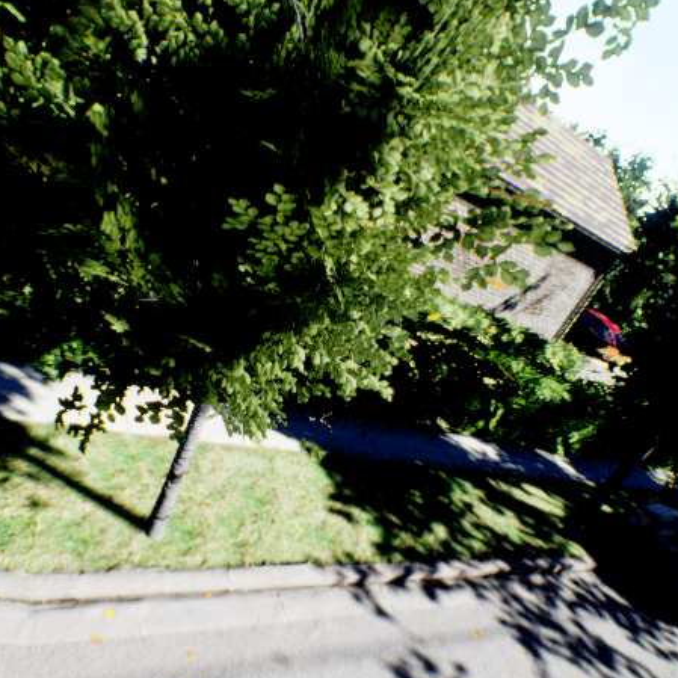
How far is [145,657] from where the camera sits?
11.3 feet

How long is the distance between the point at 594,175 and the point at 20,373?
633 inches

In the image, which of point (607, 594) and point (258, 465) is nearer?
point (258, 465)

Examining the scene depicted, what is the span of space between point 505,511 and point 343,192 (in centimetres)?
719

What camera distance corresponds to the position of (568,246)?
10.2 feet

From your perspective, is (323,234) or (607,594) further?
(607,594)

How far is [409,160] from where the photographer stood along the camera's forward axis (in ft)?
8.67

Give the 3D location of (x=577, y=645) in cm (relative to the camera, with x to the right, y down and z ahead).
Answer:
(298, 388, 596)

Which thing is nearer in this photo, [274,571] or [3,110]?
[3,110]

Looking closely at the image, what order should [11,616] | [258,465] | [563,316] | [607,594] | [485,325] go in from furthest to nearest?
[563,316], [485,325], [607,594], [258,465], [11,616]

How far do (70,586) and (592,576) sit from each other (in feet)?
25.1

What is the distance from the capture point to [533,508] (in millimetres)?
8617

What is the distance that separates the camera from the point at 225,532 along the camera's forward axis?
4801mm

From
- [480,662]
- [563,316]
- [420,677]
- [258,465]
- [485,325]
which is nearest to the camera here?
[420,677]

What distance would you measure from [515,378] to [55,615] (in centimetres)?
841

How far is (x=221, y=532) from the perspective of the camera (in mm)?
4772

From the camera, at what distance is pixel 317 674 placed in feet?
13.1

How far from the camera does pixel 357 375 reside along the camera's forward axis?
2255mm

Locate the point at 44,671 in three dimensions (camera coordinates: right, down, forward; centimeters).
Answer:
(-206, 233, 305)

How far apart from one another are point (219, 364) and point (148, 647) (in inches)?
99.1

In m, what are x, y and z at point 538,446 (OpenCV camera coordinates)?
(4.73, 2.64, 11.73)

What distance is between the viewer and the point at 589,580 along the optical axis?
7516mm

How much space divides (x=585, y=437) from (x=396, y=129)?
11749mm
